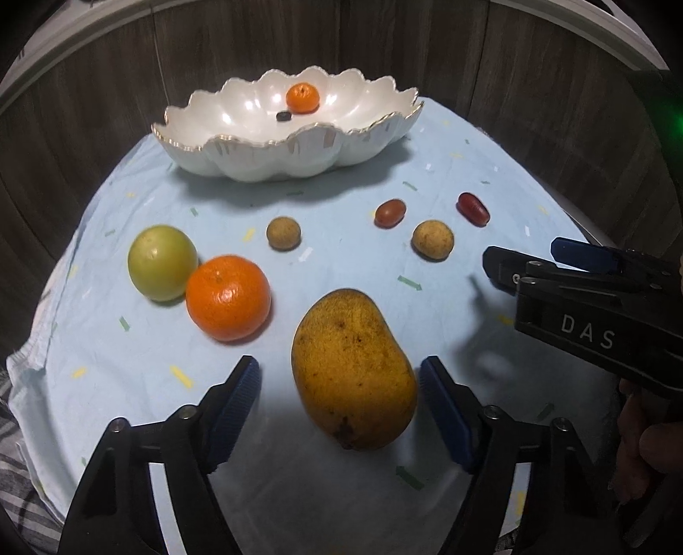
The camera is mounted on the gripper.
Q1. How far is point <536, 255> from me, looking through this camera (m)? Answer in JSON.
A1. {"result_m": 0.177}

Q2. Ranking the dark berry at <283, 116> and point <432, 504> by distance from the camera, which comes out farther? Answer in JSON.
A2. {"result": "dark berry at <283, 116>"}

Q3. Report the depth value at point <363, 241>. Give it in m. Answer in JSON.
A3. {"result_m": 0.180}

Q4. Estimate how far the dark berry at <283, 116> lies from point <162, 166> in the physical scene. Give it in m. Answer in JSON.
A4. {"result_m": 0.167}

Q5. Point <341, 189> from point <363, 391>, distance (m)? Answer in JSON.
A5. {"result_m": 0.175}

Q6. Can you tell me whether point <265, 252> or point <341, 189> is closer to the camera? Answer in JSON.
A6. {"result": "point <265, 252>"}

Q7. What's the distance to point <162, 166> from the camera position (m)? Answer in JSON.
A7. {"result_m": 0.254}

